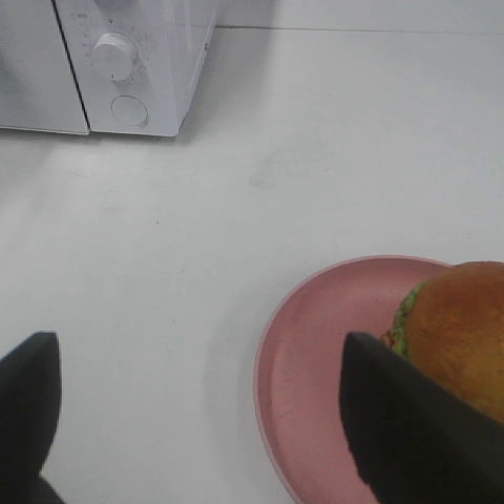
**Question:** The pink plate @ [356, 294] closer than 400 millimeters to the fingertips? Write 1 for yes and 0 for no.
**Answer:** 1

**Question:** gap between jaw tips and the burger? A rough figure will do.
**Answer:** 207 millimeters

